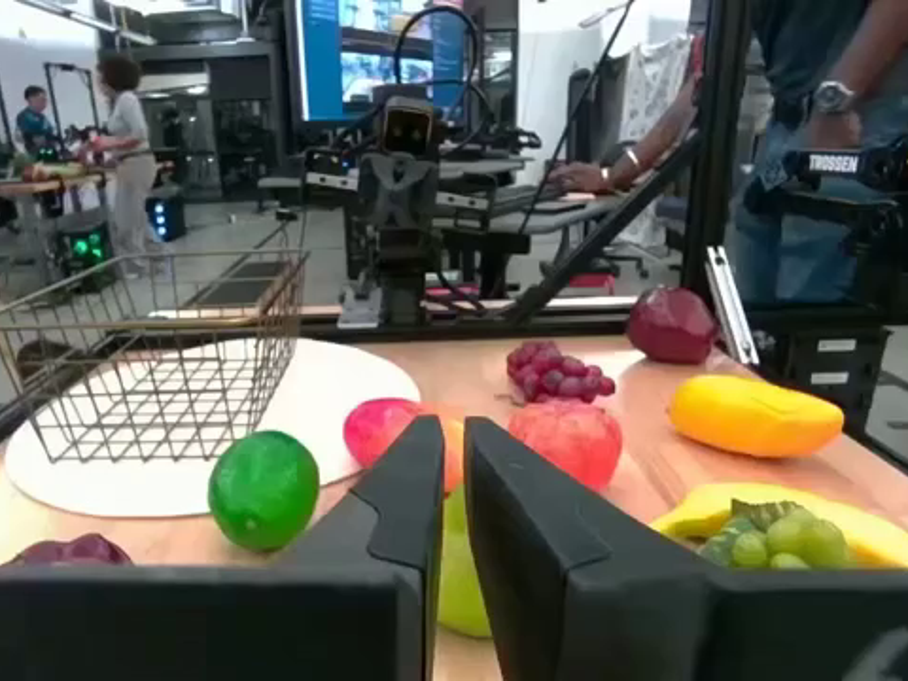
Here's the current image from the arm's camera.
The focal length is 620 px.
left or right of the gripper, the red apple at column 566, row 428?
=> From what I can see, right.
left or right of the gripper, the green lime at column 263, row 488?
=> From what I can see, left.
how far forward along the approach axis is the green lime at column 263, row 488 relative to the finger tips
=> About 8.1in, forward only.
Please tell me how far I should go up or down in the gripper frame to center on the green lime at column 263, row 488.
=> It's 5.6in down in the gripper's frame.
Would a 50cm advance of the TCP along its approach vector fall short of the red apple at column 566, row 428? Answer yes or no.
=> no
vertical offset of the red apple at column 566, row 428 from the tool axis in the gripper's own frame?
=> It's 5.3in down.
